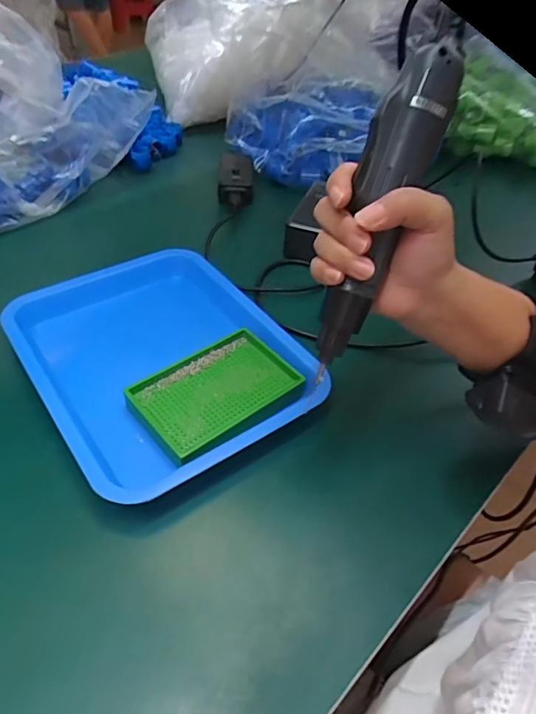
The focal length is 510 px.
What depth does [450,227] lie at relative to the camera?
32.3cm

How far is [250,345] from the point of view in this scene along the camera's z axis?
0.505 meters

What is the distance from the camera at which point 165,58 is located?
1044mm

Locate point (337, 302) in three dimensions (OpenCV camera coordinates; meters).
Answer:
(0.047, -0.037, 0.343)

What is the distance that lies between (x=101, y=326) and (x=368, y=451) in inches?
12.68

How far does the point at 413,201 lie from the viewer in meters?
0.308

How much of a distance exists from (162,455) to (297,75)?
0.750 meters

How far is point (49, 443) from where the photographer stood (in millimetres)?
434

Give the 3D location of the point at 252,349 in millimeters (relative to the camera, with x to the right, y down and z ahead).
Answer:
(-16, -8, 502)

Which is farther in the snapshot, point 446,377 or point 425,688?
point 446,377

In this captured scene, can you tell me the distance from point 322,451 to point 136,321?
27.8cm

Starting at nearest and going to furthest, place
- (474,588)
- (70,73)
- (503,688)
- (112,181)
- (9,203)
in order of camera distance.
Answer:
(503,688), (474,588), (9,203), (112,181), (70,73)

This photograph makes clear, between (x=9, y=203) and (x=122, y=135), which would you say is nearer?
(x=9, y=203)

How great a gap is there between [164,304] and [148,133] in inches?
16.75

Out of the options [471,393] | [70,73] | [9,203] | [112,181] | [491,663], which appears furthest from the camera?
[70,73]

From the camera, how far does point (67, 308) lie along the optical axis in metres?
0.547

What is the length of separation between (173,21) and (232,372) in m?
0.953

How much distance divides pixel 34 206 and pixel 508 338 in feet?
1.970

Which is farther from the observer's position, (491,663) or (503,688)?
(491,663)

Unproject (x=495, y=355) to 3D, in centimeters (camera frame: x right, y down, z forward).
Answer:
(17.0, -0.1, 37.9)

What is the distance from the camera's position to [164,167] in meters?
0.841

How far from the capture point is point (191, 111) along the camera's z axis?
920 millimetres

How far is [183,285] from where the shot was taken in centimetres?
60.4
